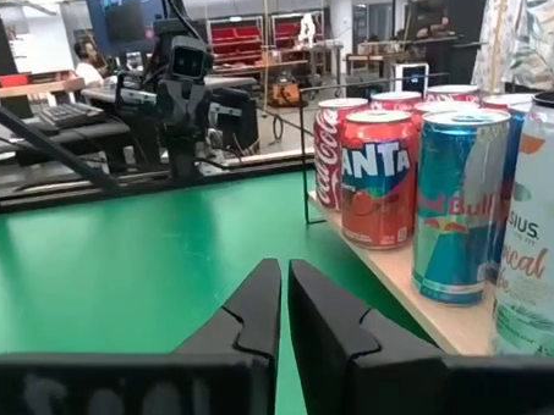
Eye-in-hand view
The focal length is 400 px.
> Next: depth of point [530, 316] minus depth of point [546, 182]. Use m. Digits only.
0.030
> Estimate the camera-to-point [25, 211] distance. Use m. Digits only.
0.680
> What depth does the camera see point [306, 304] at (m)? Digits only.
0.081
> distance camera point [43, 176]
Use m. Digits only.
0.779
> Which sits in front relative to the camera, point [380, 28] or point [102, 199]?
point [102, 199]
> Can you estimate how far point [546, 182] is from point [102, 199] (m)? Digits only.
0.690
